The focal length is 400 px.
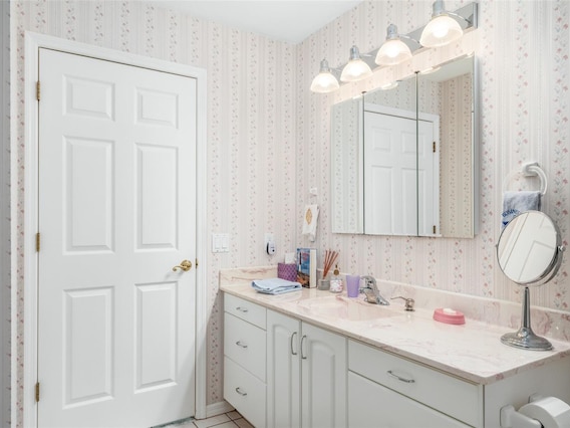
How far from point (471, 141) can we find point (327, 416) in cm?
135

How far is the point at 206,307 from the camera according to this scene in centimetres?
258

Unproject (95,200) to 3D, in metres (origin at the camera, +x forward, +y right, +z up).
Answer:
(2.25, -1.07, 0.08)

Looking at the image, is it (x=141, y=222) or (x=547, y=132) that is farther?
(x=141, y=222)

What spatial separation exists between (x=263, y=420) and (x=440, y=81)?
6.44ft

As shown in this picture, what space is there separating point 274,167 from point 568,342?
78.4 inches

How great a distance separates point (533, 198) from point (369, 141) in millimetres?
1030

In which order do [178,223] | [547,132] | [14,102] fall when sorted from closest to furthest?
[547,132], [14,102], [178,223]

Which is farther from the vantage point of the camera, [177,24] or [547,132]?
[177,24]

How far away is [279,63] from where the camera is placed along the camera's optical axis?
9.52 ft

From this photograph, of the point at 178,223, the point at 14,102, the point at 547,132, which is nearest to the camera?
the point at 547,132

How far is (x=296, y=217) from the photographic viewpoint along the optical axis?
2.93 meters

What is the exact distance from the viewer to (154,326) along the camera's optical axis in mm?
2408

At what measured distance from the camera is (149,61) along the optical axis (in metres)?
2.40

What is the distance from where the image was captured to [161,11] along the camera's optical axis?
96.4 inches

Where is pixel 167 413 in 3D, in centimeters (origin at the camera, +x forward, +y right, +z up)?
(245, -73, -123)

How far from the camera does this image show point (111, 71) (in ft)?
7.55

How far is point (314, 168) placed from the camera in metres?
2.78

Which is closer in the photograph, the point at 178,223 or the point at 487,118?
the point at 487,118

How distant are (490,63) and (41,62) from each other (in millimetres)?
2236

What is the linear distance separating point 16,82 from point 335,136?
180 cm

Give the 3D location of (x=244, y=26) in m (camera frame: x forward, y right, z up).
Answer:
(2.69, -0.28, 1.27)

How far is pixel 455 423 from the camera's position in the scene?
1181mm
